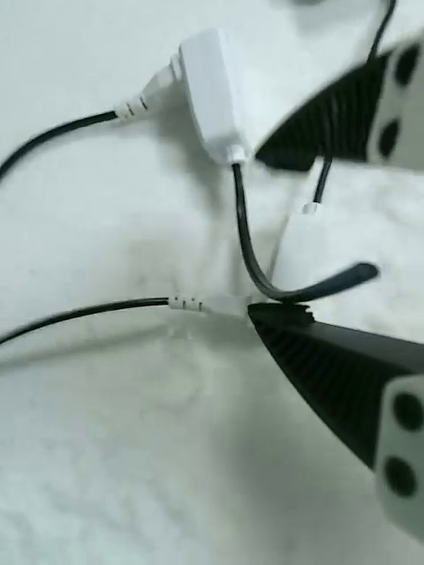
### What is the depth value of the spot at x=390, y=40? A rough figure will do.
0.19 meters

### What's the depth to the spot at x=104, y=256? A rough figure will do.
0.20 meters

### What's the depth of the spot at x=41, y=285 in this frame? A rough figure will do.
0.20 meters

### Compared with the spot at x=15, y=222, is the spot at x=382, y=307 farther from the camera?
no

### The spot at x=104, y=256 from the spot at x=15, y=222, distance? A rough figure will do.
0.05 meters

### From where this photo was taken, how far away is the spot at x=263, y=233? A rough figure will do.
0.19 meters

